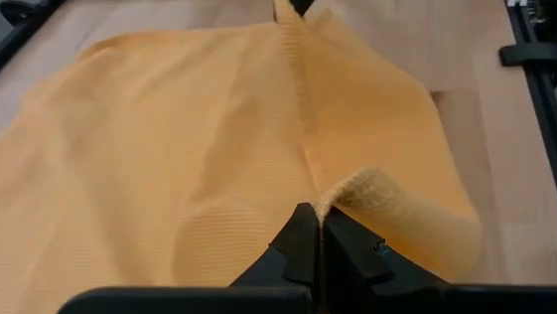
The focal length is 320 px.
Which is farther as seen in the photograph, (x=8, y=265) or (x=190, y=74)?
(x=190, y=74)

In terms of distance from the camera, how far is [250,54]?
41.4cm

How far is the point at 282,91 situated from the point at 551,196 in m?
0.26

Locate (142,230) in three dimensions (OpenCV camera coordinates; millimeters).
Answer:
(-126, 68, 296)

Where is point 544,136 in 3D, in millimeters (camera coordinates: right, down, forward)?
(235, -18, 277)

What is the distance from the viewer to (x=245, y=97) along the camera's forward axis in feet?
1.22

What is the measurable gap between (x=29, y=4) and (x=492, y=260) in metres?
0.78

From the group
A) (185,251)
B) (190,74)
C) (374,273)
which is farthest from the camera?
(190,74)

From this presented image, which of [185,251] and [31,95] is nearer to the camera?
[185,251]

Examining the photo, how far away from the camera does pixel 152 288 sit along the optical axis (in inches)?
1.40

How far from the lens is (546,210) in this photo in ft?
0.80

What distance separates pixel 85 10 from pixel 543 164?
68.7 cm

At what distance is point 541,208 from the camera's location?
0.24 meters

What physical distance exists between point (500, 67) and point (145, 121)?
39.3cm

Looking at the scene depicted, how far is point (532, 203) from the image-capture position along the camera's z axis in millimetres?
247

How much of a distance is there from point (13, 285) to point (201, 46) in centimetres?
33.6

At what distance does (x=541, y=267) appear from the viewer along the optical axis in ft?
0.72

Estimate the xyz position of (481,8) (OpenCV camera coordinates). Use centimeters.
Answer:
(24.5, -18.0, 38.7)

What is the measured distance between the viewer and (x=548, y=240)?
0.23 m

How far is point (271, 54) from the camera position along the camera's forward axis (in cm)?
40.7

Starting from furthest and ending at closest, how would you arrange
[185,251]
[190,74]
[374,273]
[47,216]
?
[190,74], [47,216], [185,251], [374,273]

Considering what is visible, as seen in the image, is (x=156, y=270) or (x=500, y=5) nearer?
(x=156, y=270)

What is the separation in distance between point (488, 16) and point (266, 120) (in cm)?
29.2
